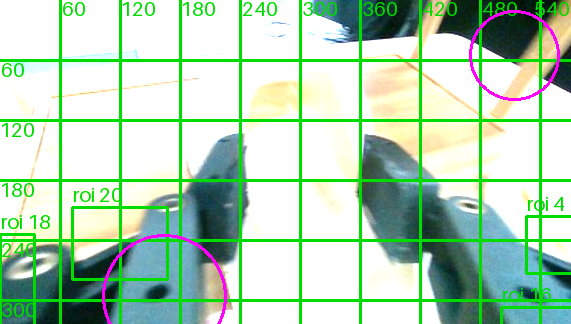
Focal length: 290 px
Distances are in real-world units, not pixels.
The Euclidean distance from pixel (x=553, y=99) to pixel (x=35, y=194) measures 21.8 inches.
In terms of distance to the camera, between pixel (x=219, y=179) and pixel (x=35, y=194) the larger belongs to pixel (x=35, y=194).
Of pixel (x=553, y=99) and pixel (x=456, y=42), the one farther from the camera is pixel (x=456, y=42).
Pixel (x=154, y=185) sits 8.7 inches from the camera.
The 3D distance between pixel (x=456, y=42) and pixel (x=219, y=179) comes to 21.3 inches.
